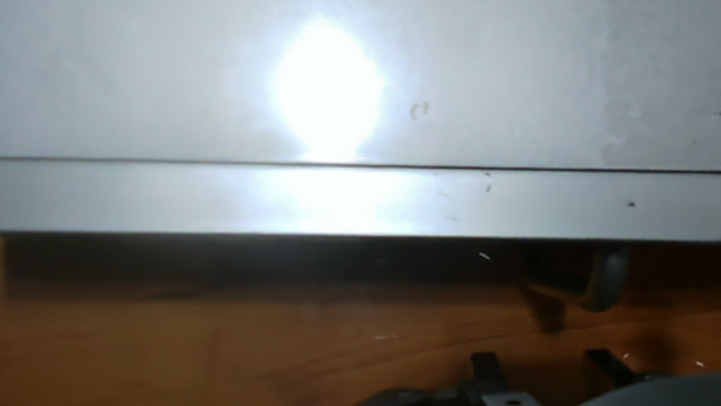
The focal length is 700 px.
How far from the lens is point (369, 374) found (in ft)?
1.608

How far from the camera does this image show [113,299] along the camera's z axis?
0.501 meters

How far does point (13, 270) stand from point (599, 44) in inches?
17.02

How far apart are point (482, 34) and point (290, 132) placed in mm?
70

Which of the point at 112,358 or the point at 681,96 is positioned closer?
the point at 681,96

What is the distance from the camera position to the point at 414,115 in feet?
0.746

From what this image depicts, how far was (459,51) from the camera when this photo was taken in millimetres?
227

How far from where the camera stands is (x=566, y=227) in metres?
0.225

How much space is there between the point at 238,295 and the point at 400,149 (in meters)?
0.298

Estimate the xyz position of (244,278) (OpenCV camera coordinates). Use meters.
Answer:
(-0.080, 0.052, 0.497)

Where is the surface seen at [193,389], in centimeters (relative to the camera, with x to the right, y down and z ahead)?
(-11.4, 12.9, 49.5)

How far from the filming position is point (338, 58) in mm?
229

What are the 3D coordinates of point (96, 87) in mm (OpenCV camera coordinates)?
(-83, -37, 232)

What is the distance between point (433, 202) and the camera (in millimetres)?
227

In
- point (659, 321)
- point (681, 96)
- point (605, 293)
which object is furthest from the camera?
point (659, 321)

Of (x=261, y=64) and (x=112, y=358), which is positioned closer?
(x=261, y=64)

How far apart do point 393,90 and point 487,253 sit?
0.929 ft

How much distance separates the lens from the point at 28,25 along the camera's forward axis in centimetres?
23.5

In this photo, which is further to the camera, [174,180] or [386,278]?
[386,278]

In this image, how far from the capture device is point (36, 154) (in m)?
0.232

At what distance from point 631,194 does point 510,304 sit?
27.4cm

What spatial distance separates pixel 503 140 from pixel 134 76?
120 mm

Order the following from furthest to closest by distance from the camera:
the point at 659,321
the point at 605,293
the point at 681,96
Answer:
the point at 659,321 → the point at 605,293 → the point at 681,96
